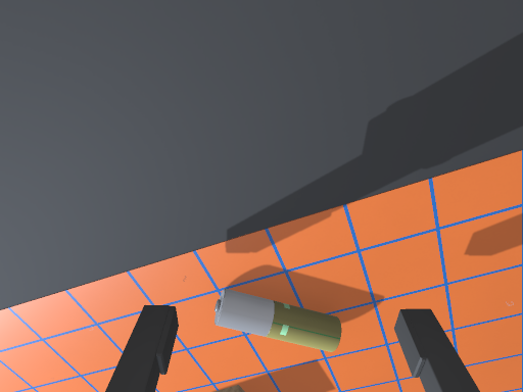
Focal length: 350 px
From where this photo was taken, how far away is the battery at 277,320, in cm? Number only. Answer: 13.4
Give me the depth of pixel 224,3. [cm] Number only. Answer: 9.1
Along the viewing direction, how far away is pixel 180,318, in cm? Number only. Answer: 15.1
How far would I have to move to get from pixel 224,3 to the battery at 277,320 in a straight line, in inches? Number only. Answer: 4.3
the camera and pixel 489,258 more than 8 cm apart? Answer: yep
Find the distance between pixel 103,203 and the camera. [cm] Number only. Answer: 12.2
